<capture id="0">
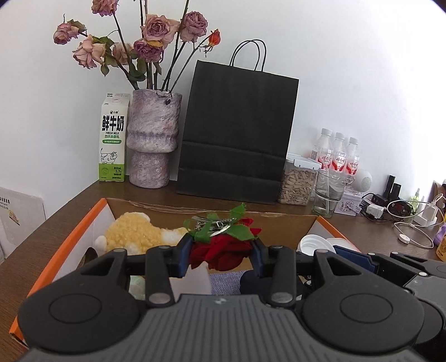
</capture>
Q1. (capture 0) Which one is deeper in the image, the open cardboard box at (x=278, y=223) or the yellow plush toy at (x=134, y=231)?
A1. open cardboard box

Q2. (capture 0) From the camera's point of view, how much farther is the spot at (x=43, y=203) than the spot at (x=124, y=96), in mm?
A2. 143

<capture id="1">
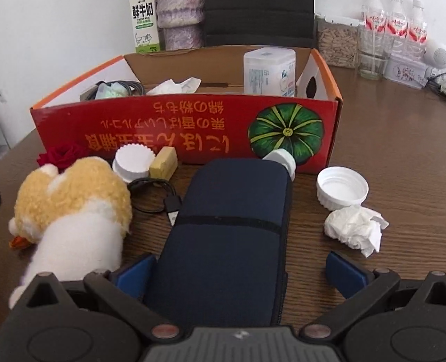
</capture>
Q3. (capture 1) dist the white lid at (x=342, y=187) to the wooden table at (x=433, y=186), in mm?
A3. 115

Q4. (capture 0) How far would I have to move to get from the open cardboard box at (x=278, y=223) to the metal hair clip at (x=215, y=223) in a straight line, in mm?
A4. 185

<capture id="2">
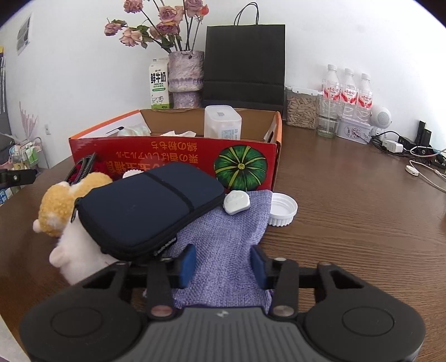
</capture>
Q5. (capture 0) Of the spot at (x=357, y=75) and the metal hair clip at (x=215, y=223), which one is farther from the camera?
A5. spot at (x=357, y=75)

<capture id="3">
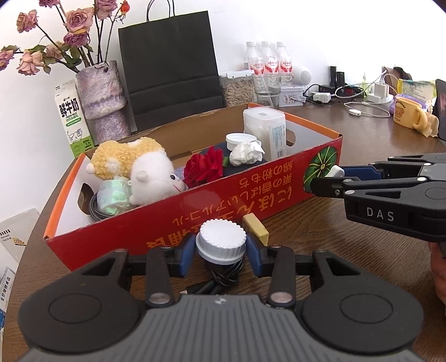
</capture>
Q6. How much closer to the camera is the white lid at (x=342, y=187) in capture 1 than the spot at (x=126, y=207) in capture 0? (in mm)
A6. 78

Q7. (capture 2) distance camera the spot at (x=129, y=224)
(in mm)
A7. 121

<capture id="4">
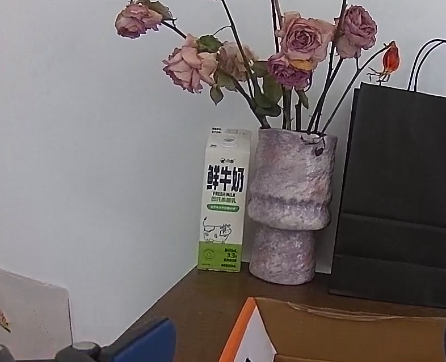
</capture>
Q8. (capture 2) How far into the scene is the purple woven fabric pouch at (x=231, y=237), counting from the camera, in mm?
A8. 161

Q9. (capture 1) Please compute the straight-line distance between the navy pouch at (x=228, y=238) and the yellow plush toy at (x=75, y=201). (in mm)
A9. 89

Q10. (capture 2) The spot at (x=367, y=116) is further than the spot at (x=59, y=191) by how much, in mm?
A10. 359

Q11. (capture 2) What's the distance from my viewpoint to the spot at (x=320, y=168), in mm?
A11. 325

